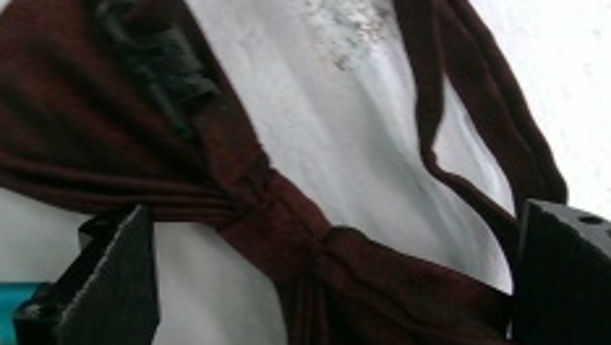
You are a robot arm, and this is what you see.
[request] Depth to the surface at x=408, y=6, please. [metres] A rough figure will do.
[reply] 0.13
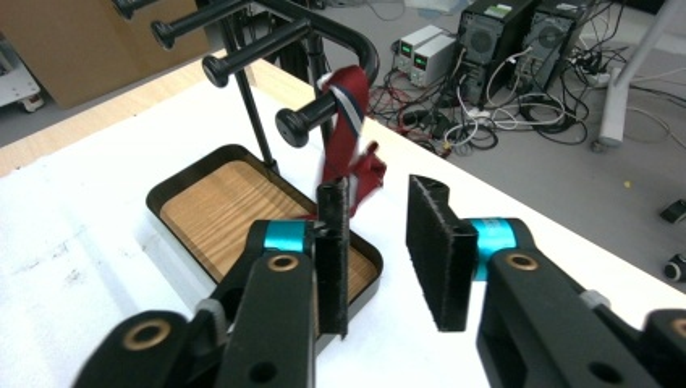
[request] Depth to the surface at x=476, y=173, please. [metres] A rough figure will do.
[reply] 1.23
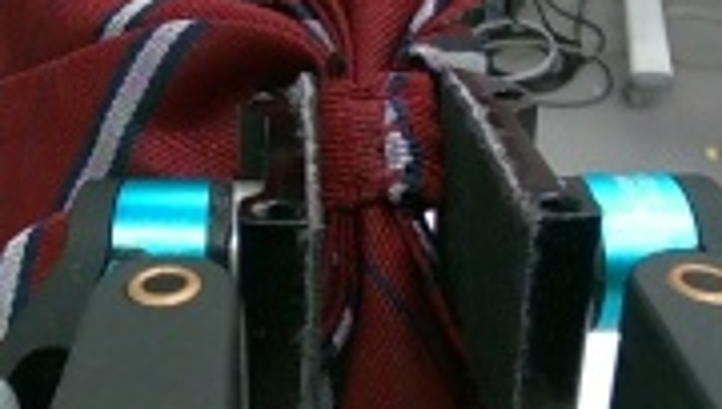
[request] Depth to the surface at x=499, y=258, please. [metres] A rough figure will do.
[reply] 0.09
